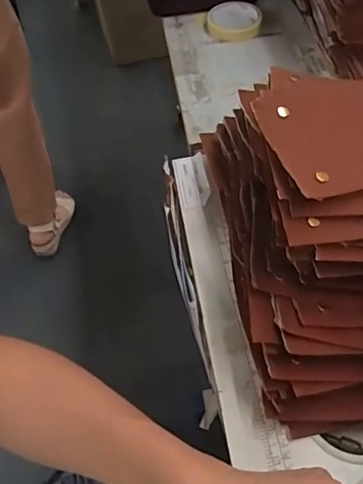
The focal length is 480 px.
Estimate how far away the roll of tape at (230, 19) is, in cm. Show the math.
Endpoints: (205, 22), (261, 22)
Real size ≈ 9.3 cm
Size in the image = 261 − 205 = 56 px
Distance = focal length × real size / size in the image = 480 × 9.3 / 56 = 79.7 cm
